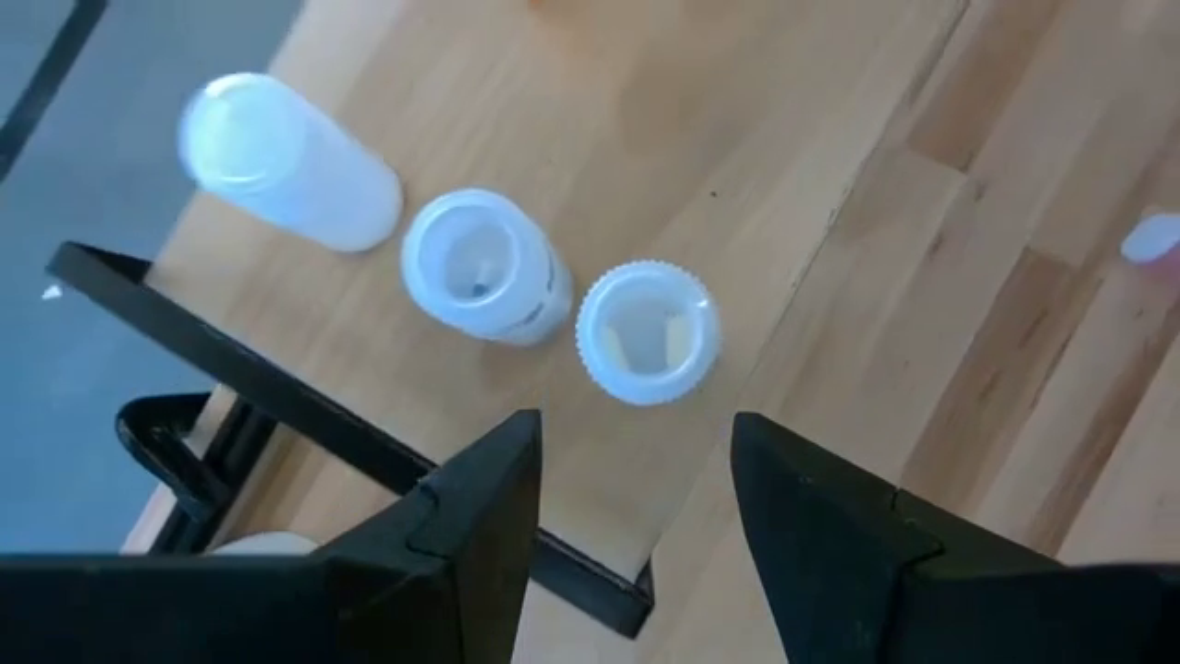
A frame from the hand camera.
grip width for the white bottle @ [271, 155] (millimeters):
32
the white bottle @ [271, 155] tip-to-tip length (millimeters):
62
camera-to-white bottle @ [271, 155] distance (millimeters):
144
